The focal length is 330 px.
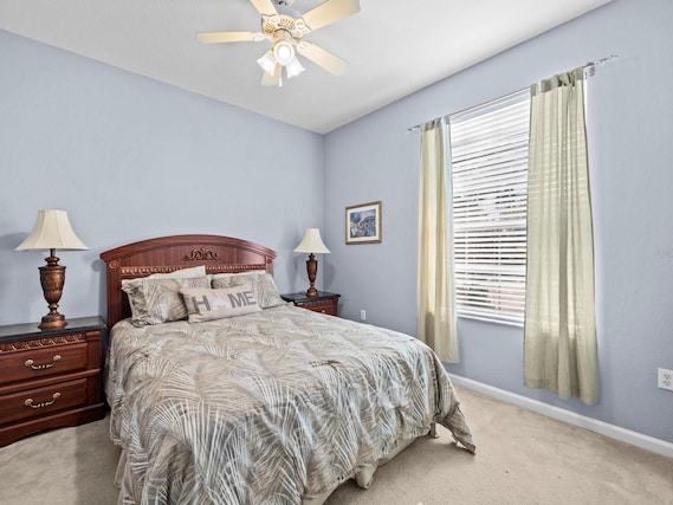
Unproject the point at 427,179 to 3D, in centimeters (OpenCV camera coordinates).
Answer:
(83, -68, 311)

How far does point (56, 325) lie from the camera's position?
7.08 feet

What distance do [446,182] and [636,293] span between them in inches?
59.4

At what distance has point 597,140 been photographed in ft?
7.31

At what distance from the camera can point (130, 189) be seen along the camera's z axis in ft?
9.35

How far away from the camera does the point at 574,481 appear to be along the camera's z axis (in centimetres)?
176

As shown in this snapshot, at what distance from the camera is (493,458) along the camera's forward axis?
194 cm

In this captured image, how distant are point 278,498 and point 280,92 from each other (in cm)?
324

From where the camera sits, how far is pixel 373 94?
334cm

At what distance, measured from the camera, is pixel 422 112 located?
325 cm

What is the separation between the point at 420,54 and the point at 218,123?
205cm

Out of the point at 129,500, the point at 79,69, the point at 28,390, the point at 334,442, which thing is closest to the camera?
the point at 129,500

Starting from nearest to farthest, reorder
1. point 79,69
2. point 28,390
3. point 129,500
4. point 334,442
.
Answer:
point 129,500 → point 334,442 → point 28,390 → point 79,69

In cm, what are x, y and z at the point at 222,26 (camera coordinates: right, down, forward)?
(-81, -159, 230)

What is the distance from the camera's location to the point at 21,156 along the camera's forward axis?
7.70ft

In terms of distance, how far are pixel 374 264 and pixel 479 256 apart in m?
1.18

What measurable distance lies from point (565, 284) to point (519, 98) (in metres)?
1.43

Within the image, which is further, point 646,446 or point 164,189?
point 164,189

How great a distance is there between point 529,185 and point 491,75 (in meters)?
1.01

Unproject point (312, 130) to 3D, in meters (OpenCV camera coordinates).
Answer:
(-0.32, -1.58, 4.29)

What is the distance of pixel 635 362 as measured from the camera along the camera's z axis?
2.11 meters

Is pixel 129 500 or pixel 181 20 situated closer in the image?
pixel 129 500

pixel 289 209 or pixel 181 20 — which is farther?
pixel 289 209
